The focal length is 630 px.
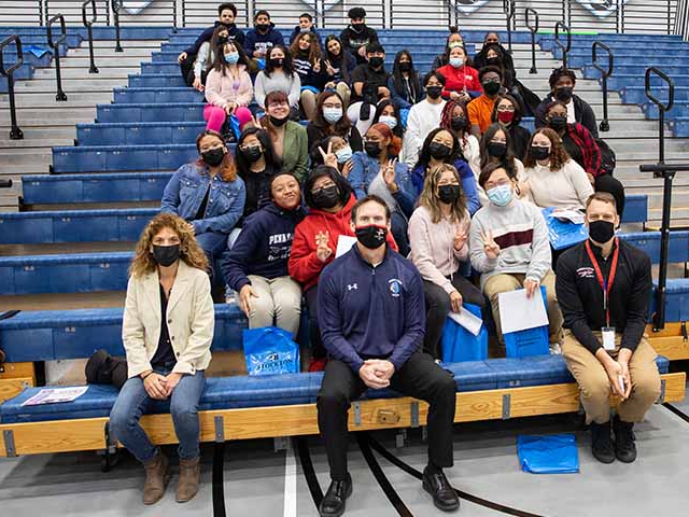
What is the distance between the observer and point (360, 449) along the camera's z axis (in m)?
3.17

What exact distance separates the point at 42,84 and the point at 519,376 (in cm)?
645

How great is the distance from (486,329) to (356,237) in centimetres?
95

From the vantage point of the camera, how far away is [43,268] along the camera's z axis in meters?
3.90

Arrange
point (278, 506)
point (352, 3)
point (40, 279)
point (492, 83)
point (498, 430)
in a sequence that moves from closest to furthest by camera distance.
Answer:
point (278, 506)
point (498, 430)
point (40, 279)
point (492, 83)
point (352, 3)

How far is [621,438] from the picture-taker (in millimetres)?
2993

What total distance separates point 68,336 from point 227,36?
3.86m

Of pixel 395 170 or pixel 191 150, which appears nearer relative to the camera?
pixel 395 170

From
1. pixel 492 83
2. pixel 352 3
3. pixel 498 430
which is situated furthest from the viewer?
pixel 352 3

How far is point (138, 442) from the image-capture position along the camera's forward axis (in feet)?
9.04

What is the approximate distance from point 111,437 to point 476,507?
5.34 ft

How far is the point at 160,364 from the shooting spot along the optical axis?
9.82 ft

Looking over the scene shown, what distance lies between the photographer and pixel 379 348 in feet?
9.53

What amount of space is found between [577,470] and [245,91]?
14.4ft

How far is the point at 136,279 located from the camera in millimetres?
2979

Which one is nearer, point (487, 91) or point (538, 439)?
point (538, 439)

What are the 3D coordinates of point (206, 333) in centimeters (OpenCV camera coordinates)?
(-65, 35, 298)

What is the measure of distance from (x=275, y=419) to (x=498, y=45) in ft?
15.9

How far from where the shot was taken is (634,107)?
731cm

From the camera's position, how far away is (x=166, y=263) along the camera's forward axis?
295 centimetres

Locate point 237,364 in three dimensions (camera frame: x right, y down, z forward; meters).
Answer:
(-0.60, 0.59, 3.56)

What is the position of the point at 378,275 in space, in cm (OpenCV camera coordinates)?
(16, 8, 297)

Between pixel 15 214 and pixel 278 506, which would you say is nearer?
pixel 278 506
